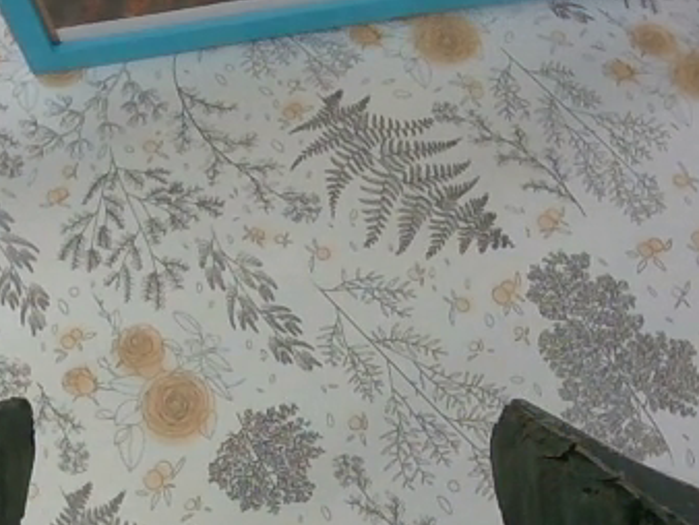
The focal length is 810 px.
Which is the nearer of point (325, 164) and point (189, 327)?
point (189, 327)

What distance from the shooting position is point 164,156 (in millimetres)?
519

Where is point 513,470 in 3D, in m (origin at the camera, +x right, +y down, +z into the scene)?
(0.028, 0.036, 0.139)

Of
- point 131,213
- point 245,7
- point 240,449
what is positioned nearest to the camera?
point 240,449

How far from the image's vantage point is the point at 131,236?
49.0 centimetres

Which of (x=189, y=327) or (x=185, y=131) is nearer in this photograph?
(x=189, y=327)

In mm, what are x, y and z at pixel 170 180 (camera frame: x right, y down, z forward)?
(-114, -51, 511)

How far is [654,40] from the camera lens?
589 mm

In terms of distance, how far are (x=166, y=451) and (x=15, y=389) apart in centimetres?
9.5

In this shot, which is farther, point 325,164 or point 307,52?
point 307,52

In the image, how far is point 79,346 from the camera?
455 mm

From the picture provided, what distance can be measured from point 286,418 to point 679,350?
22.9 cm

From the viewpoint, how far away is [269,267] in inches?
19.15

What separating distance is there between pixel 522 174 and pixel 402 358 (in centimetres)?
15.0

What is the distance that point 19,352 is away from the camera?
1.476ft

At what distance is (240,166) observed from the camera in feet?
1.702

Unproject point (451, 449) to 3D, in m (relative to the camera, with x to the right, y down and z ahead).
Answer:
(0.055, 0.102, 0.443)

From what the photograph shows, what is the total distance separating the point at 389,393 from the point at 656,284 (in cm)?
17.6

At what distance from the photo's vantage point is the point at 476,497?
0.432m

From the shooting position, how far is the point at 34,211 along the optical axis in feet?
1.621

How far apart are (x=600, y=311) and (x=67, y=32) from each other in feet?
1.232

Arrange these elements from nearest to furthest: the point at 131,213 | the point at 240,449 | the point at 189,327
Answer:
the point at 240,449
the point at 189,327
the point at 131,213

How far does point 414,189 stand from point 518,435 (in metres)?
0.388
